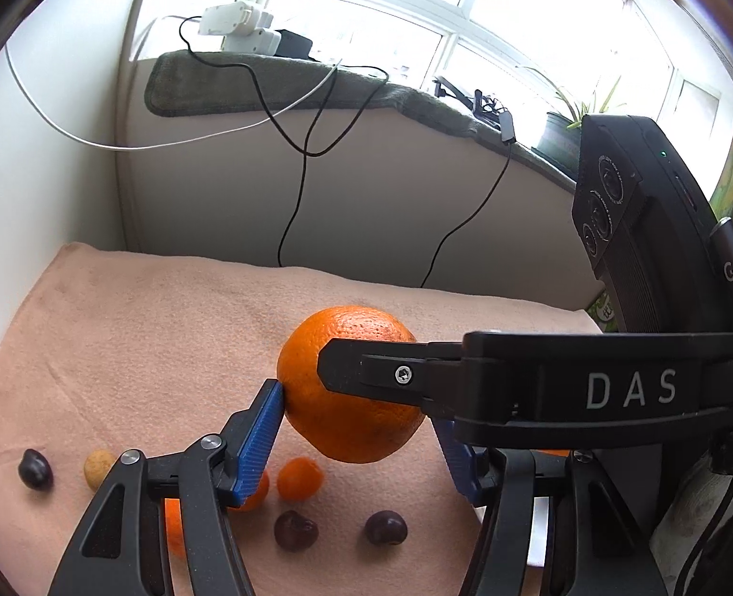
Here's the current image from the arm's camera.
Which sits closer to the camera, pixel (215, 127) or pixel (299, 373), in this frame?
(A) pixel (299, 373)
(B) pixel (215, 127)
(A) pixel (299, 373)
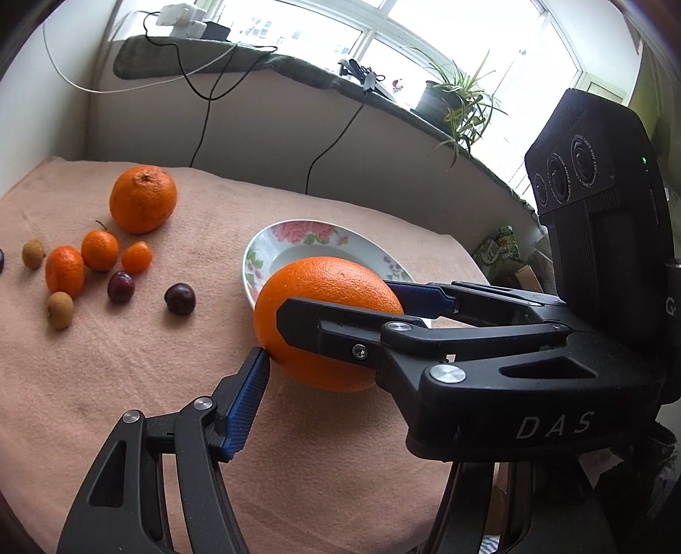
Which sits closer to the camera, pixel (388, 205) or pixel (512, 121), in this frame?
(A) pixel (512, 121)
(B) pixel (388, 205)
(B) pixel (388, 205)
